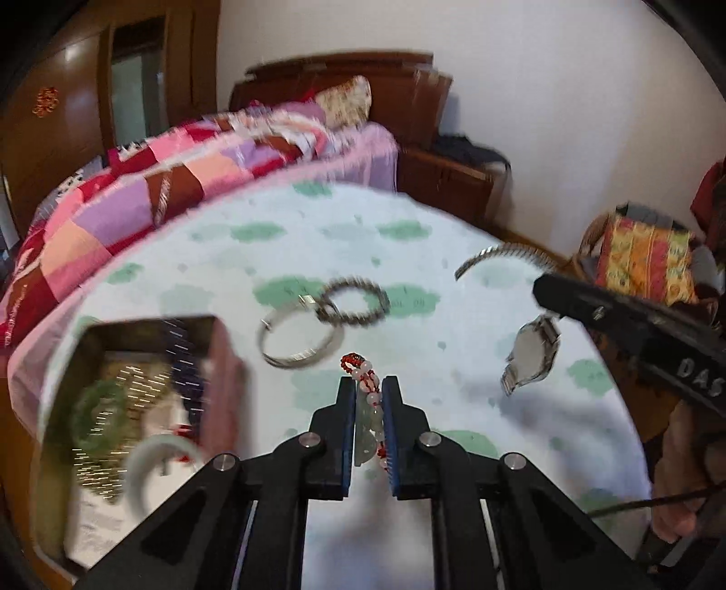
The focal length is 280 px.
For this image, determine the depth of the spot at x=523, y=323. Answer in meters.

It's about 0.242 m away.

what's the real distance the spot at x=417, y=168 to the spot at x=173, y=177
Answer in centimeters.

Best guess: 114.7 cm.

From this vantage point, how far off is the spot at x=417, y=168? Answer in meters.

Depth: 1.307 m.

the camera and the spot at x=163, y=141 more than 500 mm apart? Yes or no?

yes

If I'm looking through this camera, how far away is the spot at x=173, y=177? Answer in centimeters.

Around 63.4 cm.

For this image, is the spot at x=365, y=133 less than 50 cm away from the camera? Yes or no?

no

